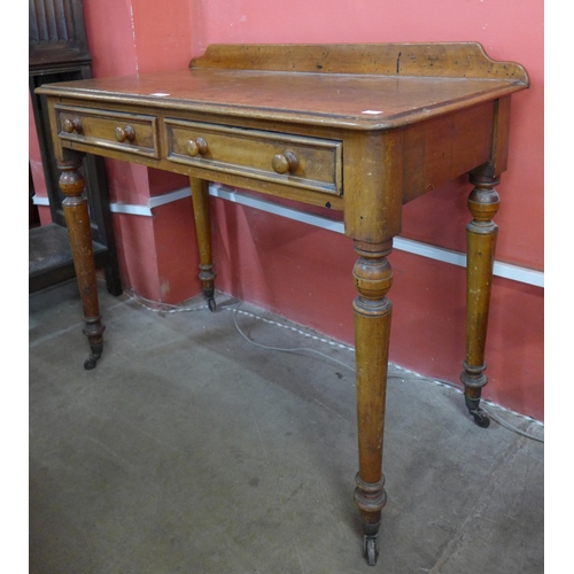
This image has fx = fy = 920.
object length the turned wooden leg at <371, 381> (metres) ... 0.58
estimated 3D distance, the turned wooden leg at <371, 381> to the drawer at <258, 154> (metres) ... 0.47
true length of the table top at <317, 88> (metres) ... 1.02
